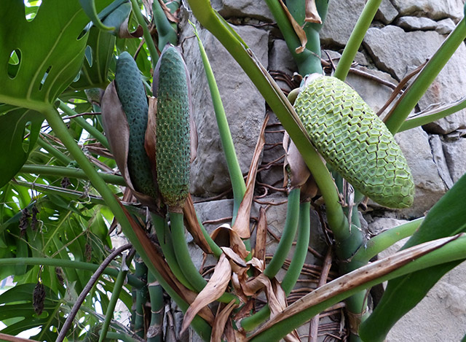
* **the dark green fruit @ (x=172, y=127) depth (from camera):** 93 centimetres.
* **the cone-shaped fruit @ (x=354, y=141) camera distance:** 90 centimetres.
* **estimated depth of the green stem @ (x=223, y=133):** 110 centimetres.
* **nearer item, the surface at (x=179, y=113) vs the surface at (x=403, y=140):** The surface at (x=179, y=113).
